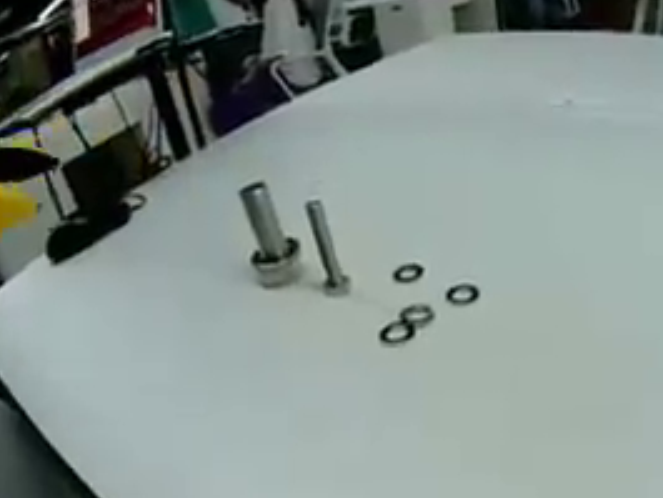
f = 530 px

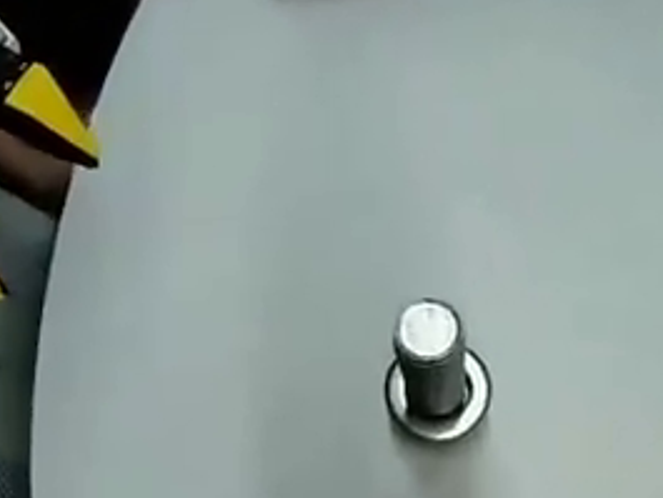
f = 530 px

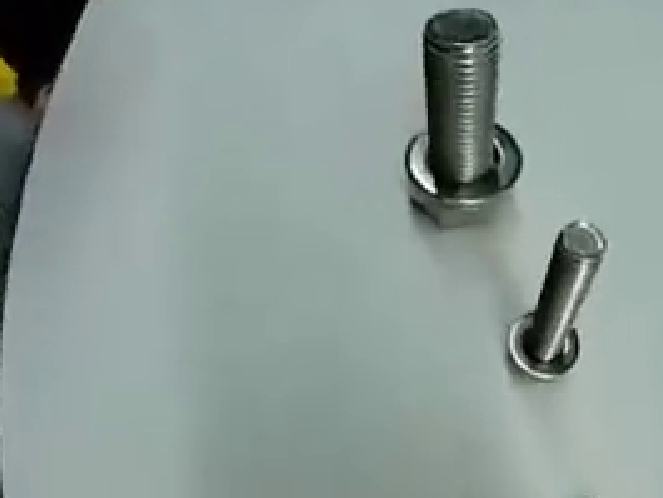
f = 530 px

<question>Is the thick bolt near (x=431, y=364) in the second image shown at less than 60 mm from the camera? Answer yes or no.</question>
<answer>no</answer>
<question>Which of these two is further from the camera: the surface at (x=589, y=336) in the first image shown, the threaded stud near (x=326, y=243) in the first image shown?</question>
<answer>the threaded stud near (x=326, y=243) in the first image shown</answer>
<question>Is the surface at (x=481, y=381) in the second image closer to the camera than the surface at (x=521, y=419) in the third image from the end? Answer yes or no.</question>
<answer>yes</answer>
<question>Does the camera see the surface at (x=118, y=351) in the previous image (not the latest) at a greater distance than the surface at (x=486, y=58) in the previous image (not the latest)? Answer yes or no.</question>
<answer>no</answer>
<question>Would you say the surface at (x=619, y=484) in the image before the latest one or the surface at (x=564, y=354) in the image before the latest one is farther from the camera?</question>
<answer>the surface at (x=564, y=354) in the image before the latest one</answer>
